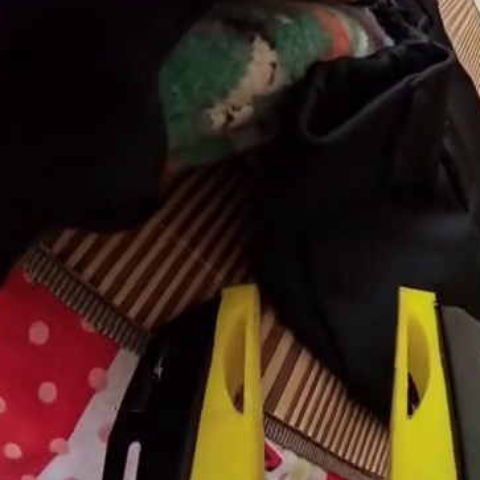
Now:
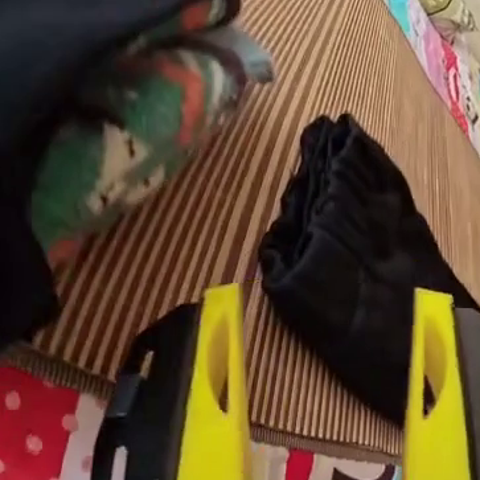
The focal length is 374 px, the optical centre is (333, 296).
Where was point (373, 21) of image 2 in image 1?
[479, 58]
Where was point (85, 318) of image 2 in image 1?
[149, 264]
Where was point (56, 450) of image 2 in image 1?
[73, 407]
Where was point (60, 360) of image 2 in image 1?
[107, 303]
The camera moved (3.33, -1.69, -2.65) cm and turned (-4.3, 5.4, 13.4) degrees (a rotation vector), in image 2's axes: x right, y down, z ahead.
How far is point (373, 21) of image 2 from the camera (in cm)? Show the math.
Same point in image 1: (479, 58)
Lens distortion: too large to triangulate
Depth by eye ≈ 64.6 cm
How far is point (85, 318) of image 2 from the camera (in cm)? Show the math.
Same point in image 1: (149, 264)
Lens distortion: too large to triangulate
Depth by eye ≈ 18.3 cm
